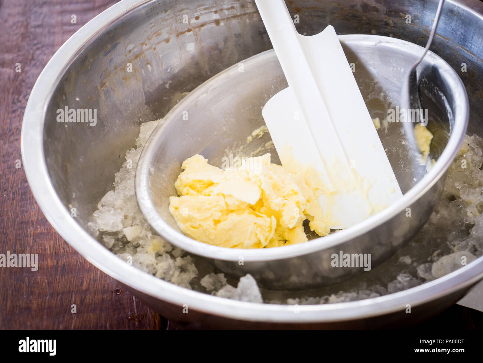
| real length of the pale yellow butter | 10.2 cm |
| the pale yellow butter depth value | 39.4 cm |
